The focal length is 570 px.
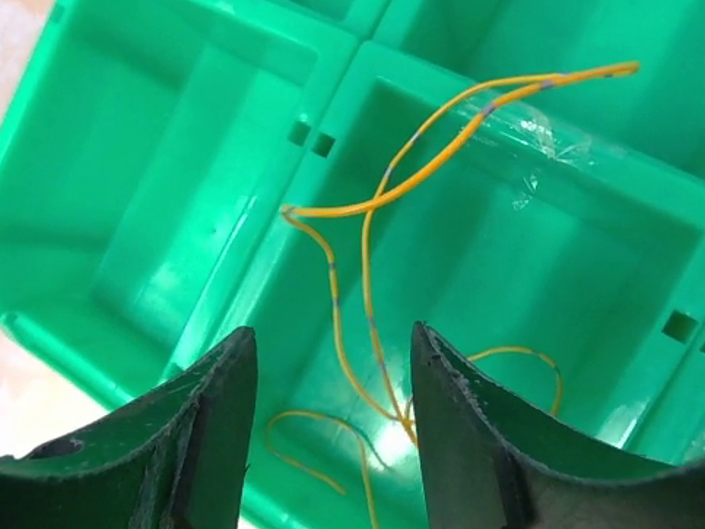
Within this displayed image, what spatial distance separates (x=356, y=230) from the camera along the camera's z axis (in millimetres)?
222

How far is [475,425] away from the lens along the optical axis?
3.32 inches

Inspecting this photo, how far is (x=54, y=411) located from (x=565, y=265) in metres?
0.261

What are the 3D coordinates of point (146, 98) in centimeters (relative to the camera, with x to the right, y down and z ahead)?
(-9.4, -7.6, 25.9)

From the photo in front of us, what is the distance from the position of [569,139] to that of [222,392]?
0.114m

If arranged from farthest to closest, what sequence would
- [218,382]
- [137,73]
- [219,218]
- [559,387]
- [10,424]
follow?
[10,424]
[219,218]
[137,73]
[559,387]
[218,382]

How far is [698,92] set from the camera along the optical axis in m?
0.221

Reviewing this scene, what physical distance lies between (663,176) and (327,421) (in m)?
0.165

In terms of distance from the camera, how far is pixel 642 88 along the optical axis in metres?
0.227

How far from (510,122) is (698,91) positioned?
112 millimetres

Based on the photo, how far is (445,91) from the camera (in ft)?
0.545

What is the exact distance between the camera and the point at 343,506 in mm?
227

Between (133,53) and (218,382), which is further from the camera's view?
(133,53)

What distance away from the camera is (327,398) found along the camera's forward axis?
0.251 metres

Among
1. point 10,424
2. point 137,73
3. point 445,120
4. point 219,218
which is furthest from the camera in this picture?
point 10,424

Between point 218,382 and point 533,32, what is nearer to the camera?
point 218,382

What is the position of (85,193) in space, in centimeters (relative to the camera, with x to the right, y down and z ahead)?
(-12.1, -3.2, 25.7)

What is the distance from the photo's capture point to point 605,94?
23.1cm

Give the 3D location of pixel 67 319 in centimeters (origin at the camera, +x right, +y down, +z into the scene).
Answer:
(-13.3, 2.6, 26.5)

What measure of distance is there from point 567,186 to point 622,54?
8.5cm

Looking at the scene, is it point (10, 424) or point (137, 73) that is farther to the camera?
point (10, 424)

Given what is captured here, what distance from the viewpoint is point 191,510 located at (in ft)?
0.258

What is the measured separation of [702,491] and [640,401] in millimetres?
126
